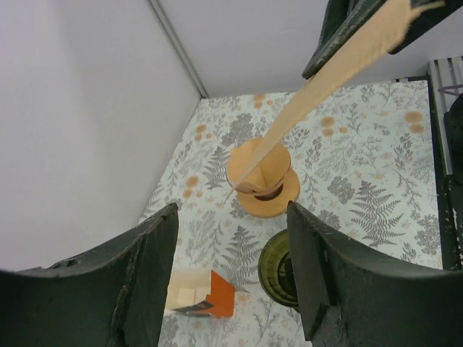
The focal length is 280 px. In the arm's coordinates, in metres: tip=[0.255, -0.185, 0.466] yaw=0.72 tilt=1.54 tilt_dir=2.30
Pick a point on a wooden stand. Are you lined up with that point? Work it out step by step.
Wooden stand: pixel (265, 191)
Where the gripper would land if lowered vertically: (337, 340)
Gap right in the picture ≈ -0.050 m
Gap up in the picture ≈ 0.192 m
Picture right, in the arm's axes = (cos(yaw), sin(yaw)) = (cos(0.72), sin(0.72)) = (0.752, 0.659)
Picture up, in the arm's axes = (-sin(yaw), cos(yaw)) = (-0.659, 0.752)
Move = gap right × picture right + gap up × picture up = -0.050 × (0.752, 0.659) + 0.192 × (-0.659, 0.752) = (-0.164, 0.111) m
New position = tip + move = (0.255, -0.185) + (-0.164, 0.111) = (0.091, -0.074) m
Length of the move = √((-0.164)² + 0.111²) = 0.198 m
Lined up (within 0.02 m)? 0.198 ≥ 0.02, so no
